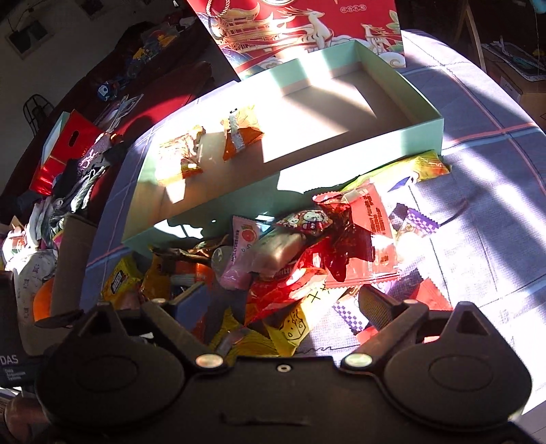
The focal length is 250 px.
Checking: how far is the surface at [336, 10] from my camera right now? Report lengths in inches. 10.6 in.
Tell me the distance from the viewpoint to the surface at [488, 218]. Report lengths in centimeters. 17.6 cm.
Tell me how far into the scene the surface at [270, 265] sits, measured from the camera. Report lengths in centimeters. 19.8 cm.
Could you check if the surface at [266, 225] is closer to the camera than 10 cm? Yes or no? No.
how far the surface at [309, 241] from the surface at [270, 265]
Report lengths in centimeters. 4.8 cm.
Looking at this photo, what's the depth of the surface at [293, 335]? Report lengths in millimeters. 188 mm.
